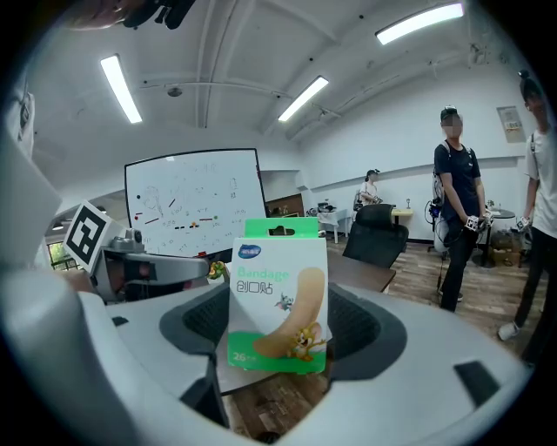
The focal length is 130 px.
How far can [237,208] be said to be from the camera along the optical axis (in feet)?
3.588

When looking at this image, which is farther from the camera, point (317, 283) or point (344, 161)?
point (344, 161)

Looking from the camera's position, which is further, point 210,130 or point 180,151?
point 210,130

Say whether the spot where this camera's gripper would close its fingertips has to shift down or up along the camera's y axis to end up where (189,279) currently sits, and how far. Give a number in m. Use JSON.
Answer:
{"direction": "down", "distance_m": 0.021}

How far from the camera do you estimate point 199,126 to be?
2461mm

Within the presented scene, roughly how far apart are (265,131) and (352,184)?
257.4 centimetres

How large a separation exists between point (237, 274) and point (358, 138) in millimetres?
3392

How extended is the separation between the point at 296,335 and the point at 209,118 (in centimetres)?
364.2

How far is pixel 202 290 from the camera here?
0.071 meters

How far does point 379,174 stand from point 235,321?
316.2 cm

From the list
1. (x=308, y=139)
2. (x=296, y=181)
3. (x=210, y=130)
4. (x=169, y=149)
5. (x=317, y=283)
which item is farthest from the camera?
(x=296, y=181)

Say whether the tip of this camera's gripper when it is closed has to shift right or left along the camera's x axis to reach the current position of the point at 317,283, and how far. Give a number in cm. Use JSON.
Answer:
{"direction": "right", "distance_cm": 3.4}

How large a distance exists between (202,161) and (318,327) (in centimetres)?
121.6

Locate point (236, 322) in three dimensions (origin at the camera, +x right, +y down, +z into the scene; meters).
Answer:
(-0.029, 0.071, 0.075)

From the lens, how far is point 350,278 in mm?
525

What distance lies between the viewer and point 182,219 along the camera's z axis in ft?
2.944

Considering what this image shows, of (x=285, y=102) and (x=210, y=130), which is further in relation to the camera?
(x=210, y=130)

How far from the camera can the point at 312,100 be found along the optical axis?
2.069 meters

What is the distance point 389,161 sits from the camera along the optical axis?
194.0 centimetres

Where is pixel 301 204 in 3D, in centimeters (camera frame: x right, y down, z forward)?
(81.3, -54.6, 439.4)

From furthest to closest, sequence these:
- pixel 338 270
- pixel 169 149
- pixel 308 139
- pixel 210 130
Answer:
1. pixel 308 139
2. pixel 210 130
3. pixel 169 149
4. pixel 338 270

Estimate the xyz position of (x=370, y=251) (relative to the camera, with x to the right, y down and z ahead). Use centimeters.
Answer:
(62.2, 20.8, 76.3)

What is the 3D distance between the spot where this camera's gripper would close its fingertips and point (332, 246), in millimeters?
2871

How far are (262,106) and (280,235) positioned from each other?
3503 mm

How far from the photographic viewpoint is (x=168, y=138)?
2153mm

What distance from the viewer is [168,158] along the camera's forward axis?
0.812 meters

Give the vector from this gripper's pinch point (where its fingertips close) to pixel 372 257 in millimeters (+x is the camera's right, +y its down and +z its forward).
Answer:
(624, 187, 618)
